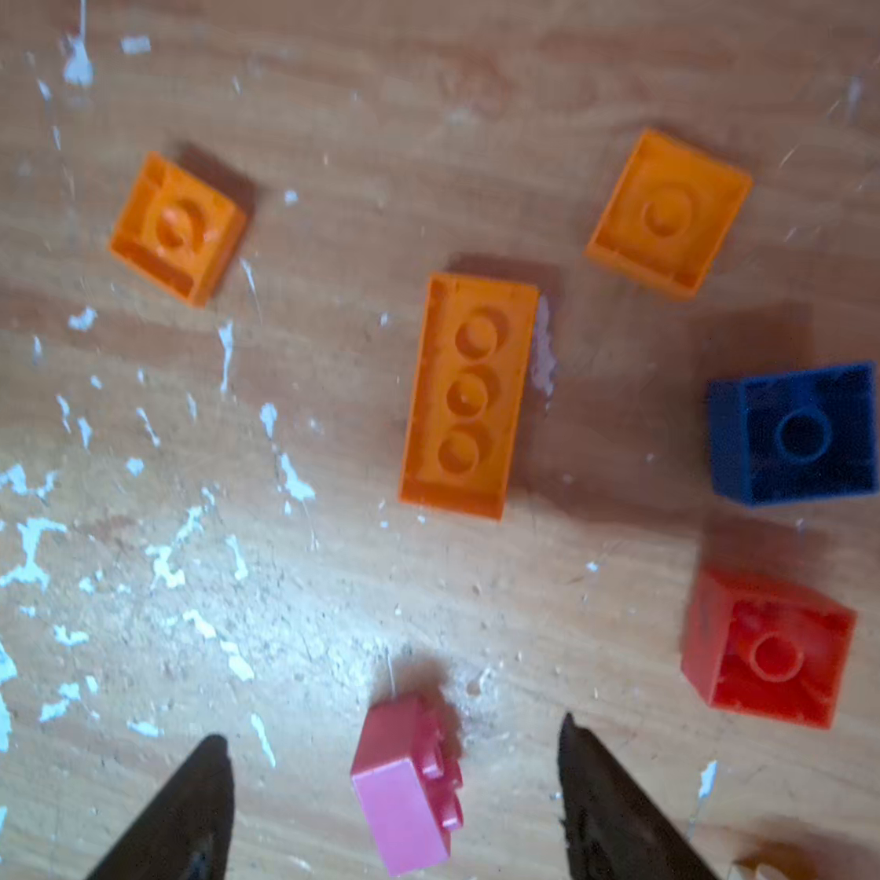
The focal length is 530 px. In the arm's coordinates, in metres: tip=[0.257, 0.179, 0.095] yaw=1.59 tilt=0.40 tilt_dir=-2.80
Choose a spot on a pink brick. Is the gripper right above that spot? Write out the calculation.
Pink brick: at (405, 787)
Where the gripper would land: (433, 599)
Error right in the image ≈ -0.006 m
Error up in the image ≈ -0.042 m
Image right, in the arm's axes = (cos(yaw), sin(yaw)) = (cos(1.59), sin(1.59)) = (-0.019, 1.000)
Image up, in the arm's axes = (-sin(yaw), cos(yaw)) = (-1.000, -0.019)
Move = error right * image right + error up * image up = -0.006 * (-0.019, 1.000) + (-0.042) * (-1.000, -0.019) = (0.042, -0.005) m
Target = tip + move = (0.257, 0.179) + (0.042, -0.005) = (0.299, 0.174) m
Distance to move = sqrt(0.042^2 + (-0.005)^2) = 0.042 m
Lined up (within 0.02 m)? 0.042 >= 0.02, so no
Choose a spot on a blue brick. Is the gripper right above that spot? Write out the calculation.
Blue brick: at (793, 432)
Where the gripper would land: (433, 599)
Error right in the image ≈ 0.098 m
Error up in the image ≈ 0.054 m
Image right, in the arm's axes = (cos(yaw), sin(yaw)) = (cos(1.59), sin(1.59)) = (-0.019, 1.000)
Image up, in the arm's axes = (-sin(yaw), cos(yaw)) = (-1.000, -0.019)
Move = error right * image right + error up * image up = 0.098 * (-0.019, 1.000) + 0.054 * (-1.000, -0.019) = (-0.056, 0.097) m
Target = tip + move = (0.257, 0.179) + (-0.056, 0.097) = (0.201, 0.276) m
Distance to move = sqrt((-0.056)^2 + 0.097^2) = 0.112 m
Lined up (within 0.02 m)? 0.112 >= 0.02, so no
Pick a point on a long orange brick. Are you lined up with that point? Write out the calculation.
Long orange brick: at (467, 397)
Where the gripper would land: (433, 599)
Error right in the image ≈ 0.010 m
Error up in the image ≈ 0.063 m
Image right, in the arm's axes = (cos(yaw), sin(yaw)) = (cos(1.59), sin(1.59)) = (-0.019, 1.000)
Image up, in the arm's axes = (-sin(yaw), cos(yaw)) = (-1.000, -0.019)
Move = error right * image right + error up * image up = 0.010 * (-0.019, 1.000) + 0.063 * (-1.000, -0.019) = (-0.063, 0.009) m
Target = tip + move = (0.257, 0.179) + (-0.063, 0.009) = (0.194, 0.188) m
Distance to move = sqrt((-0.063)^2 + 0.009^2) = 0.064 m
Lined up (within 0.02 m)? 0.064 >= 0.02, so no
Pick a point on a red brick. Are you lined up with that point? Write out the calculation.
Red brick: at (769, 650)
Where the gripper would land: (433, 599)
Error right in the image ≈ 0.096 m
Error up in the image ≈ -0.003 m
Image right, in the arm's axes = (cos(yaw), sin(yaw)) = (cos(1.59), sin(1.59)) = (-0.019, 1.000)
Image up, in the arm's axes = (-sin(yaw), cos(yaw)) = (-1.000, -0.019)
Move = error right * image right + error up * image up = 0.096 * (-0.019, 1.000) + (-0.003) * (-1.000, -0.019) = (0.001, 0.096) m
Target = tip + move = (0.257, 0.179) + (0.001, 0.096) = (0.258, 0.275) m
Distance to move = sqrt(0.001^2 + 0.096^2) = 0.096 m
Lined up (within 0.02 m)? 0.096 >= 0.02, so no
